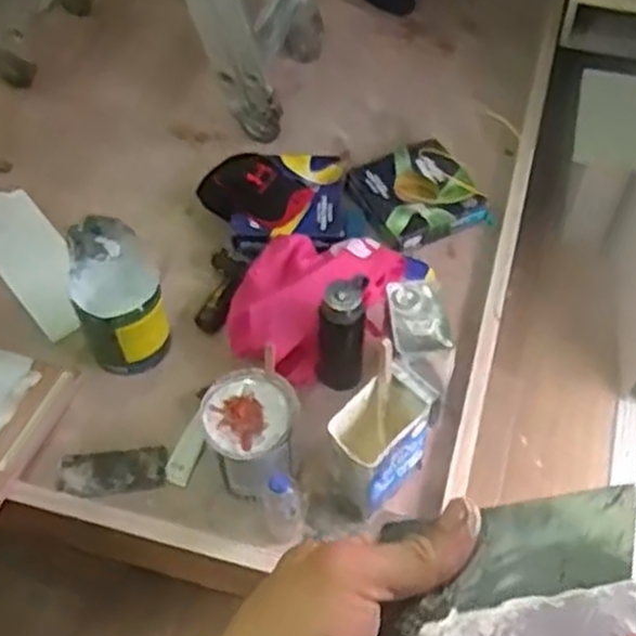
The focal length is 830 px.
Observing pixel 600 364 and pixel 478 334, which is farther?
pixel 600 364

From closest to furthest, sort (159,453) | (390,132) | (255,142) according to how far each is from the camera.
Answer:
(159,453), (255,142), (390,132)

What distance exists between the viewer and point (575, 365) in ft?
6.68

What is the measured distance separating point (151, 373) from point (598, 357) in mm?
1111

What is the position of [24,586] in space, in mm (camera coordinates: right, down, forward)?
(-608, 557, 1732)

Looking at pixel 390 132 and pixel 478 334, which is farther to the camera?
pixel 390 132

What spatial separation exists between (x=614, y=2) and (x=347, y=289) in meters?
1.27

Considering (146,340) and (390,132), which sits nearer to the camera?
(146,340)

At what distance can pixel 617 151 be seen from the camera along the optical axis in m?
2.14

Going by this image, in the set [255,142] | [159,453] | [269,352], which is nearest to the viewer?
[269,352]

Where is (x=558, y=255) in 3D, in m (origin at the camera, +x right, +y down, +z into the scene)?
(0.639, -0.167, 2.192)

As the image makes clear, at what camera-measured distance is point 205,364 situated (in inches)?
66.06

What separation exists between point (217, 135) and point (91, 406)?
0.83 metres

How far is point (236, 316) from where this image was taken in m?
1.61

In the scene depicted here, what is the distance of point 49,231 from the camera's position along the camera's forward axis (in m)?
1.81

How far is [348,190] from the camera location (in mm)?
1851

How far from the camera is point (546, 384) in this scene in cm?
199.8

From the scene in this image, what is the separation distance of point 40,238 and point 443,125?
1.02 meters

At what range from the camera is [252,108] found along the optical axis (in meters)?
1.92

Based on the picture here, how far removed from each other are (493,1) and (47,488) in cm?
169.5

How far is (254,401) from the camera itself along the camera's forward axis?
4.454 ft

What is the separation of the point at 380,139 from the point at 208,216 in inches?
21.18

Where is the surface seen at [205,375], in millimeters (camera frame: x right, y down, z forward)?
(-224, 115, 1663)
